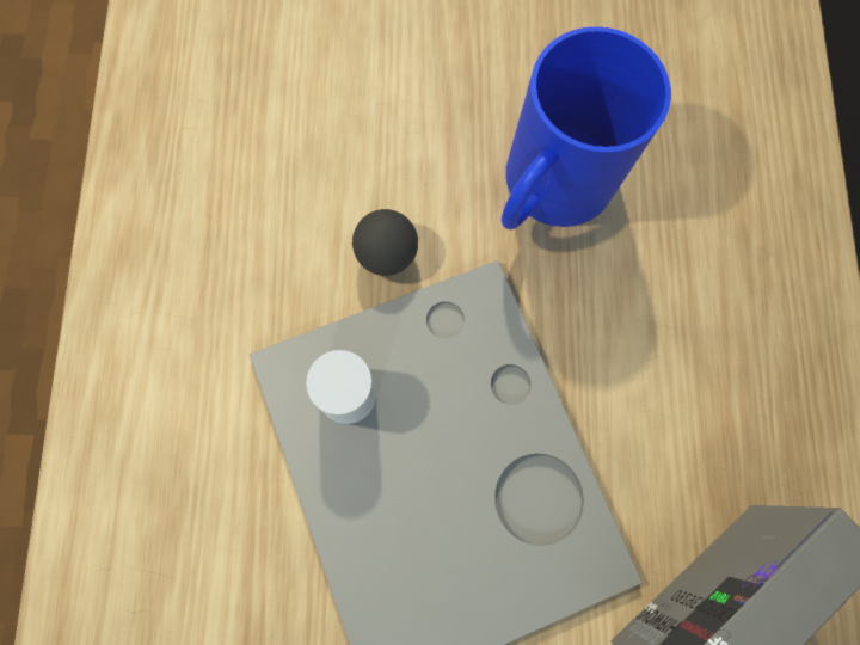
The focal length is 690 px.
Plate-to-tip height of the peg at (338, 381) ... 52 mm
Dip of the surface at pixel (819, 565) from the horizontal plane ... 0°
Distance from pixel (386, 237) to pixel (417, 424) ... 118 mm
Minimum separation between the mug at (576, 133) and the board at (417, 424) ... 25 mm
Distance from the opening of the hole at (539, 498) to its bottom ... 7 mm
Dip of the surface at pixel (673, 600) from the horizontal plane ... 90°
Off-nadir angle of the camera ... 14°
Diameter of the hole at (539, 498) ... 55 mm
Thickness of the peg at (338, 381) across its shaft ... 36 mm
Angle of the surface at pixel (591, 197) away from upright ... 0°
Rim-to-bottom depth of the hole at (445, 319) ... 4 mm
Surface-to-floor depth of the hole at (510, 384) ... 5 mm
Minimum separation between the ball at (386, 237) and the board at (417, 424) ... 15 mm
